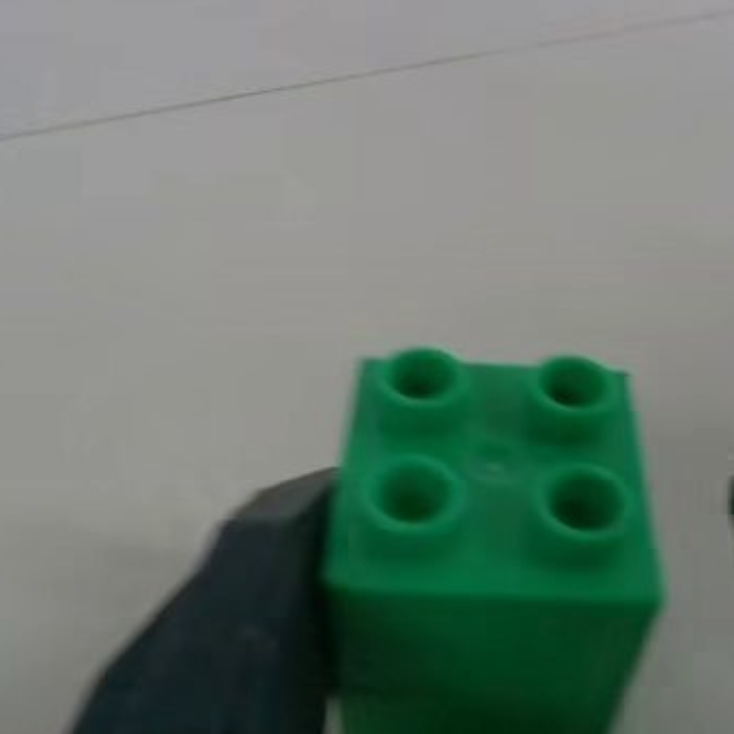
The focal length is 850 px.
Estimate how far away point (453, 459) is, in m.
0.089
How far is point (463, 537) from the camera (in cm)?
8.1
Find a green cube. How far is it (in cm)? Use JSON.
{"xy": [491, 549], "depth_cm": 7.8}
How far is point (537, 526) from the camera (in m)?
0.078
